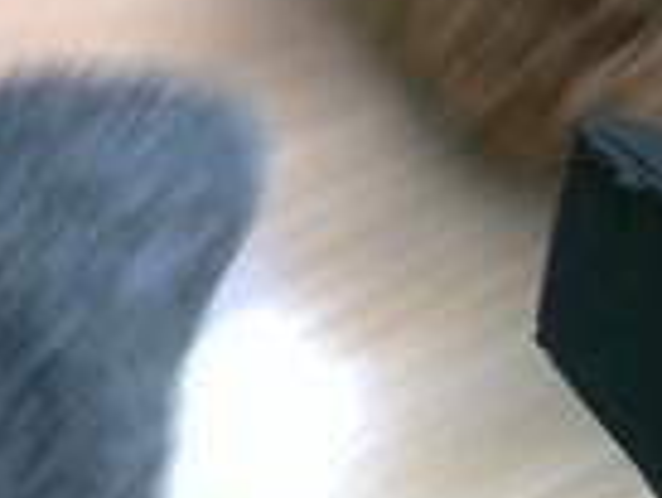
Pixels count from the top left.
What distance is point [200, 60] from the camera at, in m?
It's roughly 0.255 meters from the lens.
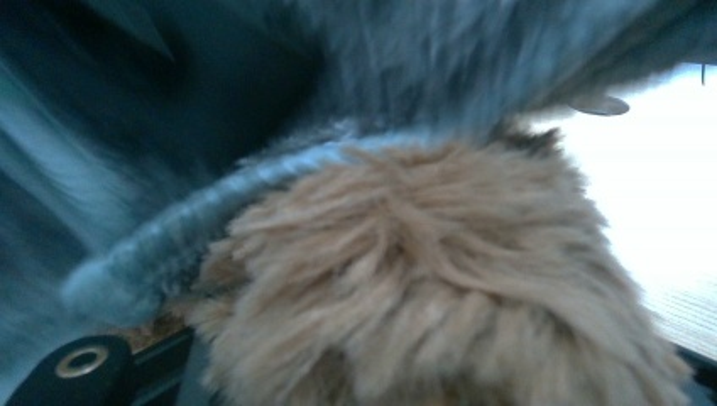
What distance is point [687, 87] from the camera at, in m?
It's roughly 0.351 meters from the lens.
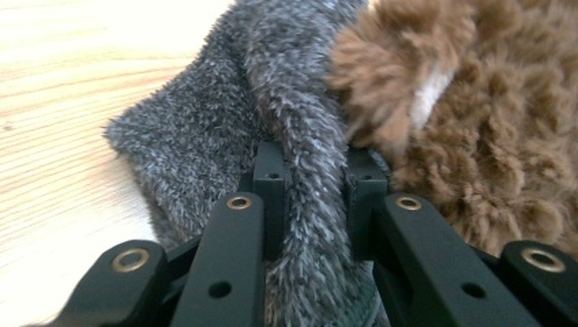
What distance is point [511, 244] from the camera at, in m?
It's roughly 0.062 meters from the lens.
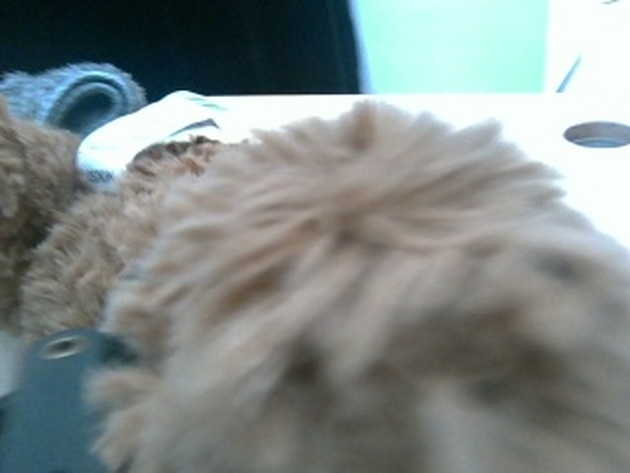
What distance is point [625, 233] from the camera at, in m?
It's roughly 0.249 meters from the lens.
